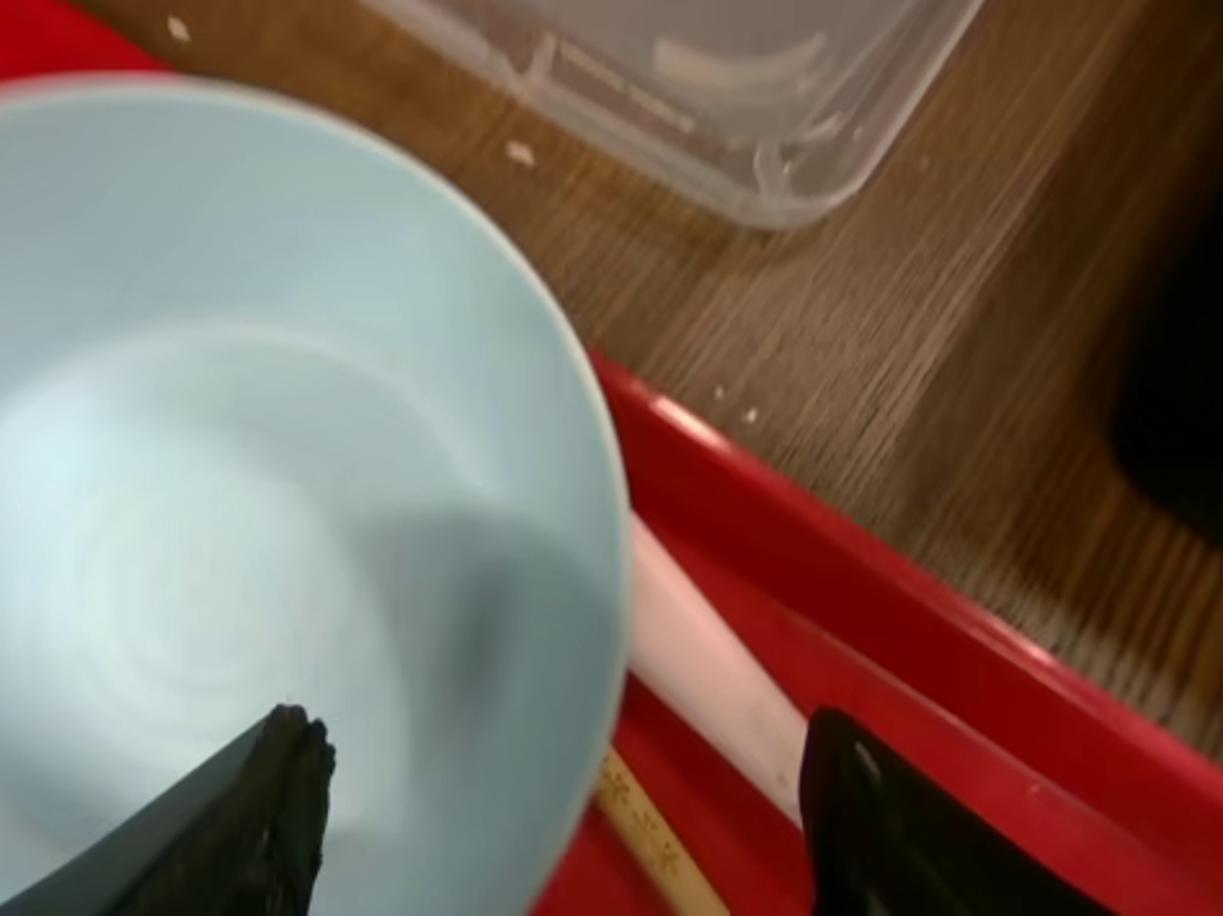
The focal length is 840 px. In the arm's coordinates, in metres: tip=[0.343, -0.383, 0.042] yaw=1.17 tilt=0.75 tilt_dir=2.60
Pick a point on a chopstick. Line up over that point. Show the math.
Chopstick: at (625, 803)
Going straight down, the gripper lands at: (521, 732)
Error right in the picture ≈ 0.016 m
Error up in the picture ≈ -0.010 m
Picture right, in the arm's axes = (cos(yaw), sin(yaw)) = (cos(1.17), sin(1.17)) = (0.390, 0.921)
Picture up, in the arm's axes = (-sin(yaw), cos(yaw)) = (-0.921, 0.390)
Move = error right × picture right + error up × picture up = 0.016 × (0.390, 0.921) + (-0.010) × (-0.921, 0.390) = (0.015, 0.011) m
Target = tip + move = (0.343, -0.383) + (0.015, 0.011) = (0.358, -0.372) m
Distance to move = √(0.015² + 0.011²) = 0.019 m
Lined up already (within 0.02 m)? 0.019 < 0.02, so yes
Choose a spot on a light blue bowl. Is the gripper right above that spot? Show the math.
Light blue bowl: at (184, 473)
Going straight down, the gripper lands at: (521, 732)
Error right in the picture ≈ -0.058 m
Error up in the picture ≈ 0.040 m
Picture right, in the arm's axes = (cos(yaw), sin(yaw)) = (cos(1.17), sin(1.17)) = (0.390, 0.921)
Picture up, in the arm's axes = (-sin(yaw), cos(yaw)) = (-0.921, 0.390)
Move = error right × picture right + error up × picture up = -0.058 × (0.390, 0.921) + 0.040 × (-0.921, 0.390) = (-0.059, -0.038) m
Target = tip + move = (0.343, -0.383) + (-0.059, -0.038) = (0.284, -0.421) m
Distance to move = √((-0.059)² + (-0.038)²) = 0.070 m
Lined up (within 0.02 m)? 0.070 ≥ 0.02, so no
